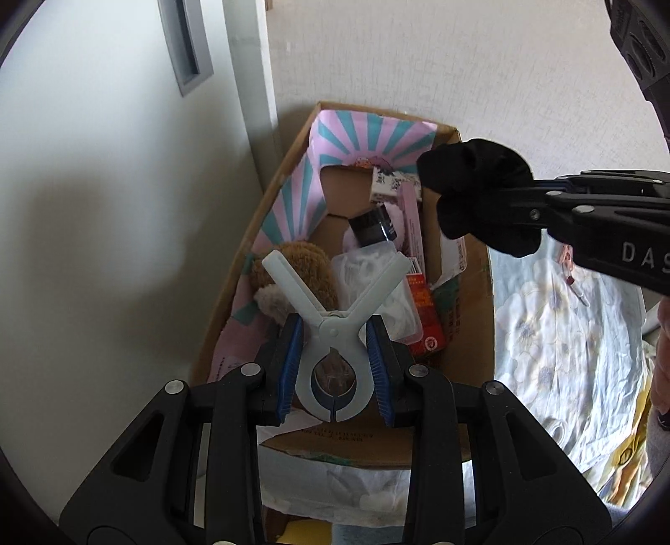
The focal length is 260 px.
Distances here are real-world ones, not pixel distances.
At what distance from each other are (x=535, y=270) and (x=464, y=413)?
317 mm

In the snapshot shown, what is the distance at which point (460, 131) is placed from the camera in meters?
0.256

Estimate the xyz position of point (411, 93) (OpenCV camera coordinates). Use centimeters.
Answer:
(8.7, -19.0, 23.1)

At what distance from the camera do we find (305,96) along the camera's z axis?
0.249 meters

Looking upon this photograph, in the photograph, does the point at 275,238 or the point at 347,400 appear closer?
the point at 347,400

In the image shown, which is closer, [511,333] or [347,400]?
[347,400]

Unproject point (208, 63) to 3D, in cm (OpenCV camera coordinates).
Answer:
(-10.9, -17.4, 15.3)

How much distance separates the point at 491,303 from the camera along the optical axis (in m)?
0.147

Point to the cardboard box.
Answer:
(472, 342)

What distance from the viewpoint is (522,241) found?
4.16 inches

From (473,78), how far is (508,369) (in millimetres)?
320

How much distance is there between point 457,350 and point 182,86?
0.963 feet

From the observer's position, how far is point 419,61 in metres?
0.195

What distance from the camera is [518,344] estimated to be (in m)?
0.229

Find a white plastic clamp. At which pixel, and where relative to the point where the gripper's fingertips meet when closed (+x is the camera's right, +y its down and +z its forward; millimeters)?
[334,336], offset (0, -2, -17)

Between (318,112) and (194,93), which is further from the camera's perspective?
(318,112)

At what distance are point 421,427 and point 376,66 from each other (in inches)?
11.68

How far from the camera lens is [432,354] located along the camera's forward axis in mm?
194

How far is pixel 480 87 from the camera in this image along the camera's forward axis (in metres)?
0.199
